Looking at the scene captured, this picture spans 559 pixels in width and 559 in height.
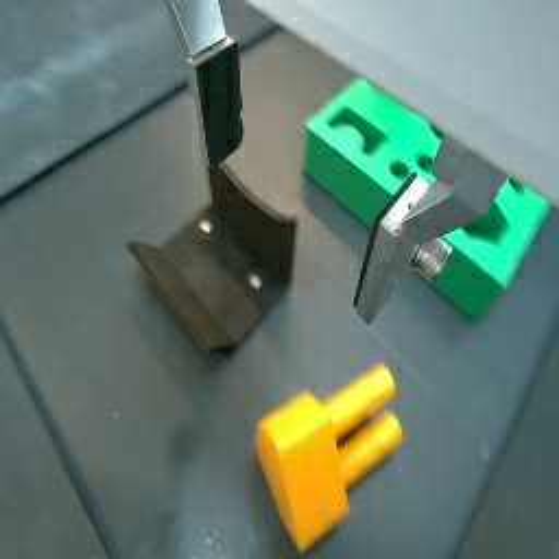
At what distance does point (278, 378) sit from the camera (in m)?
0.304

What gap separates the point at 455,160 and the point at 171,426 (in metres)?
0.263

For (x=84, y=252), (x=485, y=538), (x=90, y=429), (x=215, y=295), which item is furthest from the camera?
(x=84, y=252)

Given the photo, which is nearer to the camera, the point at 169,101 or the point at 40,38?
the point at 40,38

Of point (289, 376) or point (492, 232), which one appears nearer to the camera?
point (289, 376)

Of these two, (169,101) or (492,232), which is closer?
(492,232)

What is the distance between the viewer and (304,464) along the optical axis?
218 mm

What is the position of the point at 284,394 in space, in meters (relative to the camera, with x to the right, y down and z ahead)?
(0.010, 0.075, 0.298)

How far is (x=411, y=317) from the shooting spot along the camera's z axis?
33.3 centimetres

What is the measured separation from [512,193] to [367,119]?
15.9cm

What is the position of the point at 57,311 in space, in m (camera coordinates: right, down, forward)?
(-0.209, 0.023, 0.329)

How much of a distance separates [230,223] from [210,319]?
94 millimetres

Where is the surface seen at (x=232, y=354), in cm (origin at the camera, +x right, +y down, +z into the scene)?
(-3.7, 5.2, 31.3)

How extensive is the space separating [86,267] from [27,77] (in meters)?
0.197

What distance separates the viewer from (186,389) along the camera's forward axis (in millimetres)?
298

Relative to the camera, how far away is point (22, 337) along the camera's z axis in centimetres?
31.6

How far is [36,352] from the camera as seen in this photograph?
1.016ft

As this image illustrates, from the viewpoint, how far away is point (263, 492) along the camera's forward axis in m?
0.263

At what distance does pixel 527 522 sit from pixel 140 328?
325 millimetres

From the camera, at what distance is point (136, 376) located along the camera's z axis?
302 mm

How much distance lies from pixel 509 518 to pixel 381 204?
0.224 meters

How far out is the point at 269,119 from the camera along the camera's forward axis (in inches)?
18.30

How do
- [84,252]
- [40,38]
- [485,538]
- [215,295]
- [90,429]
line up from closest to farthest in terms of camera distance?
[485,538], [90,429], [215,295], [84,252], [40,38]
